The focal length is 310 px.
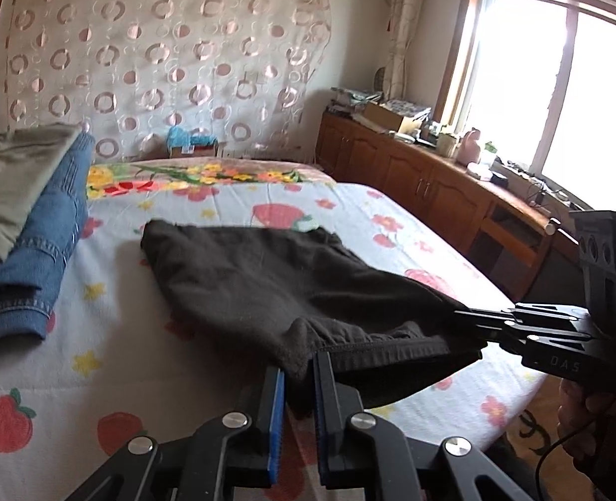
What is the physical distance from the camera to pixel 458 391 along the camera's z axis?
23.0 cm

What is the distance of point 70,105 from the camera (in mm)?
1352

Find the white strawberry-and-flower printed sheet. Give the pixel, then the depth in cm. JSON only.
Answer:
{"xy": [148, 360], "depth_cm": 19.4}

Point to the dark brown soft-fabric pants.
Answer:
(257, 277)

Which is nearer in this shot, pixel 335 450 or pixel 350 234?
pixel 335 450

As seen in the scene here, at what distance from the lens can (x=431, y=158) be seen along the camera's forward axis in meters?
1.52

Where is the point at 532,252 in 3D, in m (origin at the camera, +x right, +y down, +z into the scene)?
(0.953, -0.022, 1.064)

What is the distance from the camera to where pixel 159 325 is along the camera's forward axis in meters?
0.23

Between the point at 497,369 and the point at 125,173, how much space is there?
1.38 metres

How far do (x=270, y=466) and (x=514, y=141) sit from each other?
2078mm

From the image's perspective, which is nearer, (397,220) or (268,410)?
(268,410)

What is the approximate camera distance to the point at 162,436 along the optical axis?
0.491 ft

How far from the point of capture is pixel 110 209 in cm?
35.7

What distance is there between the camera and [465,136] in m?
1.56

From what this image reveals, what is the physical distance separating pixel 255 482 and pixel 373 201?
1.762 ft

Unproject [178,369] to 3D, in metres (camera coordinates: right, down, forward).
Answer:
(-0.093, 0.083, 0.195)

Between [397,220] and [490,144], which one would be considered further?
[490,144]

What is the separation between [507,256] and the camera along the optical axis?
1.42 m

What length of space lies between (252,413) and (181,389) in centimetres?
13.7
